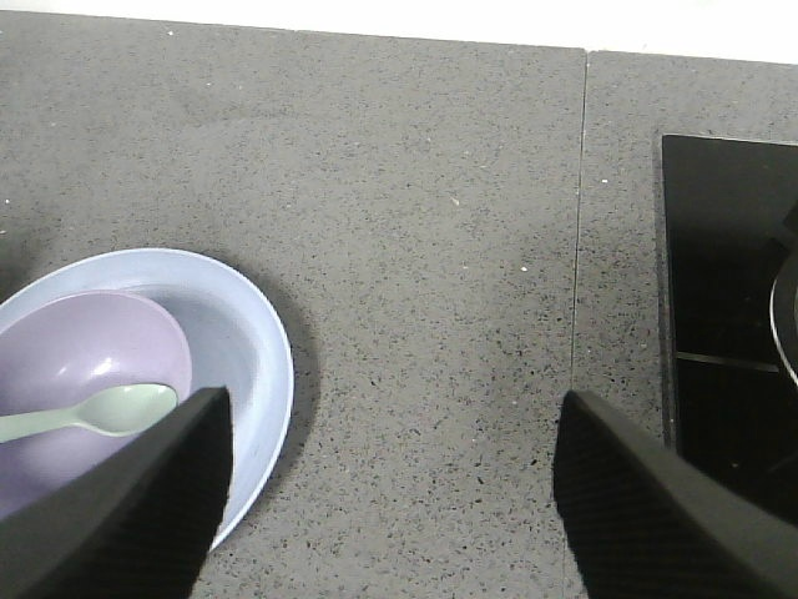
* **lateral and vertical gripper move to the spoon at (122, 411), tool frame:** left: 0.165 m, down: 0.136 m
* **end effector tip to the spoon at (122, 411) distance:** 0.309 m
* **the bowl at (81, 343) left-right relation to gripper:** left
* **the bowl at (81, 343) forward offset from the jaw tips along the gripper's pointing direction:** 0.264 m
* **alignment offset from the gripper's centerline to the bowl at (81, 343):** left: 0.204 m, down: 0.110 m
